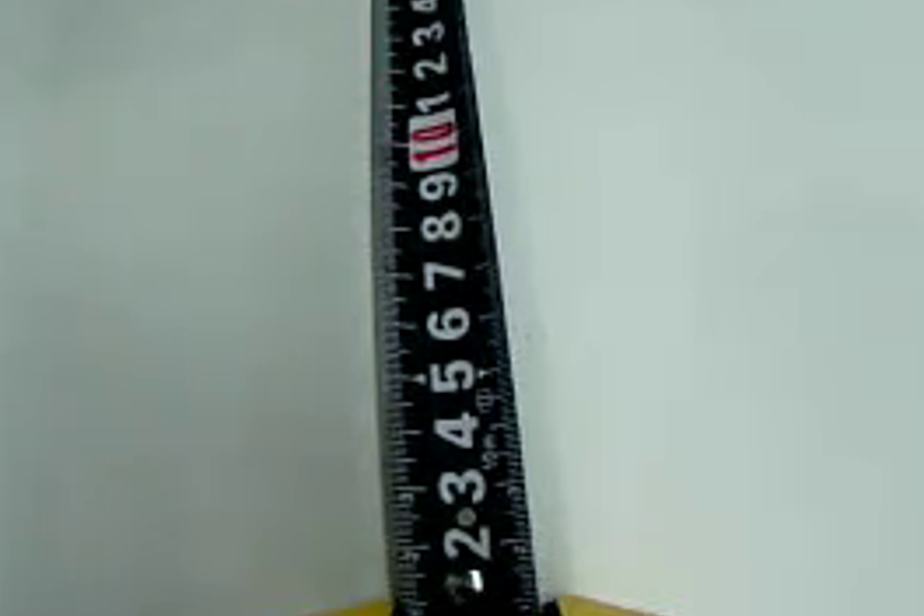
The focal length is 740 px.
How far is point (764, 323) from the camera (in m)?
0.149
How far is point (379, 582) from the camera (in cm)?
12.8
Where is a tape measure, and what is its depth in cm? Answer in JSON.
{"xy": [456, 509], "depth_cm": 11.8}
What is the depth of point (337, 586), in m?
0.128
